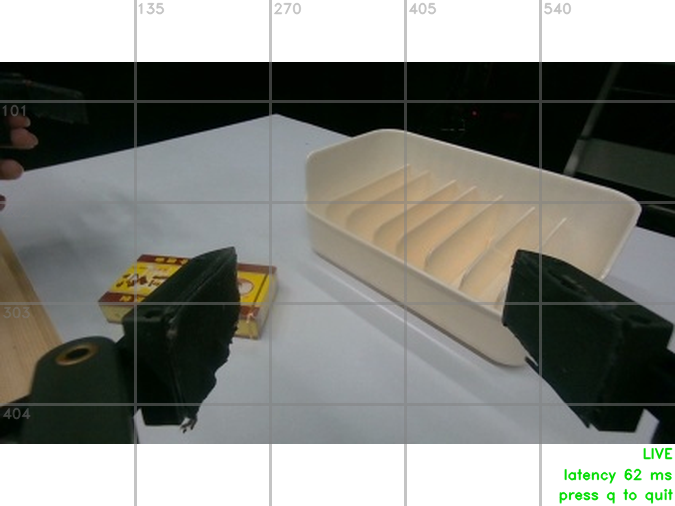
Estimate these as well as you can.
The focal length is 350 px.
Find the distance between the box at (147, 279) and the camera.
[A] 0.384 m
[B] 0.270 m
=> B
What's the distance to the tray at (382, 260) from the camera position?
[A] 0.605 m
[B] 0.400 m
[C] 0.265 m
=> C
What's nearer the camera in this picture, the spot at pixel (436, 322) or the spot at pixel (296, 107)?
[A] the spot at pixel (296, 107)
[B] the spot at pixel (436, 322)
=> B
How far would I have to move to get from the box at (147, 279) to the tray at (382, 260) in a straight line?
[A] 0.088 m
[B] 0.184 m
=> B
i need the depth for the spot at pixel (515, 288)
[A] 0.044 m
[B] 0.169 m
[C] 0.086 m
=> C
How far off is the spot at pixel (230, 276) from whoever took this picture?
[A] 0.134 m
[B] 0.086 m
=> B
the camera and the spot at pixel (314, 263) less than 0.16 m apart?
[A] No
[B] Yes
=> A
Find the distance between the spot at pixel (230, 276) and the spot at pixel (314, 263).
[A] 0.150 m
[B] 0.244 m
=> B
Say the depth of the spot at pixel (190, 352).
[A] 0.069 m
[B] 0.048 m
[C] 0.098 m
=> A
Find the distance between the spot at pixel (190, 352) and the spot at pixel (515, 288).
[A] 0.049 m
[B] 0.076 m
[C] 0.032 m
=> B
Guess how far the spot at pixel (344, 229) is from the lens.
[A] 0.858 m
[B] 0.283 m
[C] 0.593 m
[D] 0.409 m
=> B
